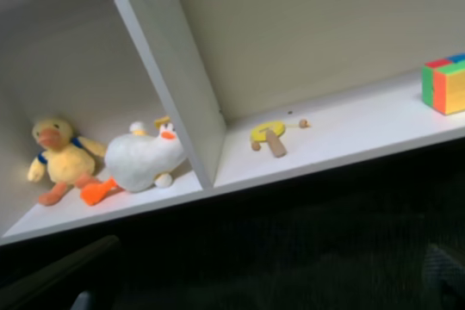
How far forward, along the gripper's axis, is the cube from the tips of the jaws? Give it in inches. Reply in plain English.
Around 9.4 inches to go.
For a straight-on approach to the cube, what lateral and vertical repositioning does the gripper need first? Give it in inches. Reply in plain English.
It needs 8.3 inches right and 0.3 inches up.
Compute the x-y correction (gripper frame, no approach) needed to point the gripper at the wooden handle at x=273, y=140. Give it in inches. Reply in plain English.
Aligning the claw with the wooden handle at x=273, y=140 in gripper coordinates takes 0.6 inches right and 3.3 inches down.
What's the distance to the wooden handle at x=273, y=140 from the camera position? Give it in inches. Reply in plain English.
Around 14.8 inches.
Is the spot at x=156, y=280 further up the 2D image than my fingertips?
No.
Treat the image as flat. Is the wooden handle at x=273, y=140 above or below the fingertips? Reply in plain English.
In the image, the wooden handle at x=273, y=140 is above the fingertips.
